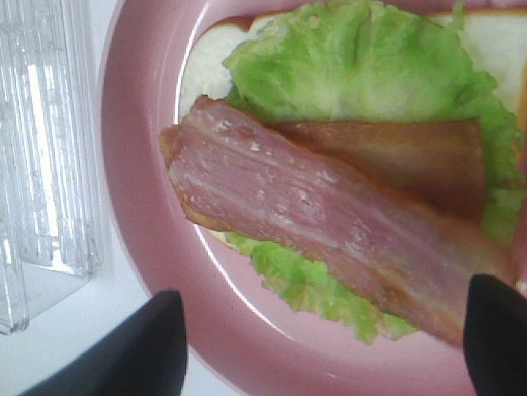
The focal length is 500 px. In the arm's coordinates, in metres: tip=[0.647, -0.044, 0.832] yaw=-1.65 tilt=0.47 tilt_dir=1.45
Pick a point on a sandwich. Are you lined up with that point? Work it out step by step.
Sandwich: pixel (308, 100)
Spot straight below the gripper: (383, 239)
Offset right in the image ≈ -0.034 m
Offset up in the image ≈ 0.040 m
Image right, in the arm's axes = (cos(yaw), sin(yaw)) = (cos(-1.65), sin(-1.65)) = (-0.079, -0.997)
Image up, in the arm's axes = (-sin(yaw), cos(yaw)) = (0.997, -0.079)
Move = offset right × image right + offset up × image up = -0.034 × (-0.079, -0.997) + 0.040 × (0.997, -0.079) = (0.043, 0.031) m
Target = tip + move = (0.647, -0.044) + (0.043, 0.031) = (0.690, -0.013) m
Length of the move = √(0.043² + 0.031²) = 0.053 m
Lined up (within 0.02 m)? 0.053 ≥ 0.02, so no
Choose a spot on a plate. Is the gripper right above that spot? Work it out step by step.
Plate: pixel (404, 391)
Spot straight below the gripper: (383, 239)
Offset right in the image ≈ 0.007 m
Offset up in the image ≈ -0.071 m
Image right, in the arm's axes = (cos(yaw), sin(yaw)) = (cos(-1.65), sin(-1.65)) = (-0.079, -0.997)
Image up, in the arm's axes = (-sin(yaw), cos(yaw)) = (0.997, -0.079)
Move = offset right × image right + offset up × image up = 0.007 × (-0.079, -0.997) + (-0.071) × (0.997, -0.079) = (-0.071, -0.001) m
Target = tip + move = (0.647, -0.044) + (-0.071, -0.001) = (0.576, -0.045) m
Length of the move = √((-0.071)² + (-0.001)²) = 0.071 m
Lined up (within 0.02 m)? 0.071 ≥ 0.02, so no
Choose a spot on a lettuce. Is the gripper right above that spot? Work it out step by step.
Lettuce: pixel (361, 59)
Spot straight below the gripper: (383, 239)
Offset right in the image ≈ -0.015 m
Offset up in the image ≈ 0.055 m
Image right, in the arm's axes = (cos(yaw), sin(yaw)) = (cos(-1.65), sin(-1.65)) = (-0.079, -0.997)
Image up, in the arm's axes = (-sin(yaw), cos(yaw)) = (0.997, -0.079)
Move = offset right × image right + offset up × image up = -0.015 × (-0.079, -0.997) + 0.055 × (0.997, -0.079) = (0.056, 0.011) m
Target = tip + move = (0.647, -0.044) + (0.056, 0.011) = (0.703, -0.033) m
Length of the move = √(0.056² + 0.011²) = 0.057 m
Lined up (within 0.02 m)? 0.057 ≥ 0.02, so no
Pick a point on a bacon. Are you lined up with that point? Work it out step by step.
Bacon: pixel (245, 180)
Spot straight below the gripper: (383, 239)
Offset right in the image ≈ -0.052 m
Offset up in the image ≈ 0.012 m
Image right, in the arm's axes = (cos(yaw), sin(yaw)) = (cos(-1.65), sin(-1.65)) = (-0.079, -0.997)
Image up, in the arm's axes = (-sin(yaw), cos(yaw)) = (0.997, -0.079)
Move = offset right × image right + offset up × image up = -0.052 × (-0.079, -0.997) + 0.012 × (0.997, -0.079) = (0.016, 0.051) m
Target = tip + move = (0.647, -0.044) + (0.016, 0.051) = (0.663, 0.007) m
Length of the move = √(0.016² + 0.051²) = 0.053 m
Lined up (within 0.02 m)? 0.053 ≥ 0.02, so no
